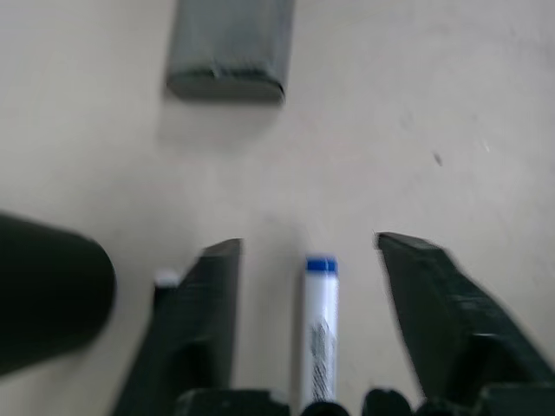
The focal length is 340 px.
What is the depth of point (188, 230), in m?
0.164
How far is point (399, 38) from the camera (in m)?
0.172
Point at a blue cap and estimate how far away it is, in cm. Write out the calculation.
Position in the image: (326, 264)
Opposite edges: (306, 264), (336, 264)
Span in the image = 336 - 306 = 30 px
True span ≈ 1.3 cm
Distance = focal length * true span / span in the image = 340 * 1.3 / 30 = 14.7 cm
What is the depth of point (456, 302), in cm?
6.7
